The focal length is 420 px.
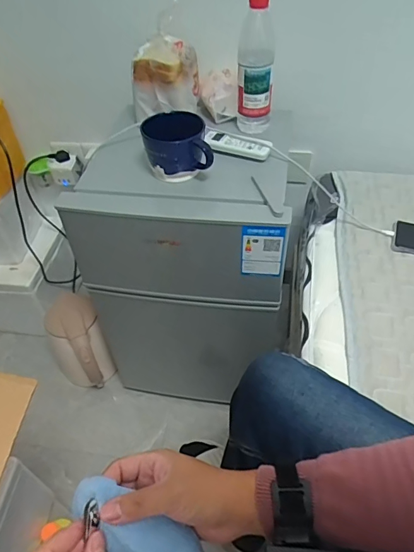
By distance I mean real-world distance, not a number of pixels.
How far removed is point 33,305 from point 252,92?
0.803m

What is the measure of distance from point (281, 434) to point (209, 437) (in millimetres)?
609

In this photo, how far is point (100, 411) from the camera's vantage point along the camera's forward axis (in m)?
1.120

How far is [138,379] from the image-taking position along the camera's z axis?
112.9 centimetres

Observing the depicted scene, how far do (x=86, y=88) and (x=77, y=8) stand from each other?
0.175 meters

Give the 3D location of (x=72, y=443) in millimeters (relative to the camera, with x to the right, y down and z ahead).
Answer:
(-331, 414, 1040)

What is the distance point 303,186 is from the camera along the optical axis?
1083mm

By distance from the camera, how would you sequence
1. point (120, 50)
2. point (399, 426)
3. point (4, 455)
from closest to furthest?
point (4, 455) → point (399, 426) → point (120, 50)

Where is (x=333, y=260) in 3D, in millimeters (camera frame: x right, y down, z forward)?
(231, -28, 770)

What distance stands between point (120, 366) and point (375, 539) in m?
0.836

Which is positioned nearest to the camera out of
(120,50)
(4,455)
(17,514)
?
(4,455)

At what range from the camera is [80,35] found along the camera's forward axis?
3.056ft

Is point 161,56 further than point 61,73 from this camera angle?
No

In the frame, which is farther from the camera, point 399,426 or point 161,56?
point 161,56

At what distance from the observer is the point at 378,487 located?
0.370 metres

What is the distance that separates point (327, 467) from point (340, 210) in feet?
1.740

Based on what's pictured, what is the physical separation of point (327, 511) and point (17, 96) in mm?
1090

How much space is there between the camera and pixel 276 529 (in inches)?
15.27

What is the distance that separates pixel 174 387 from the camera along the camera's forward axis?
115.3 cm

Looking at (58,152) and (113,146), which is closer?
(113,146)

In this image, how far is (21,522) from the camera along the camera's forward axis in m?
0.657

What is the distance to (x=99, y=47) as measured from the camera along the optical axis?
94.5 cm

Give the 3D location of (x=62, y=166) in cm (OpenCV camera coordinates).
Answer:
(-38.0, -28.8, 110.9)
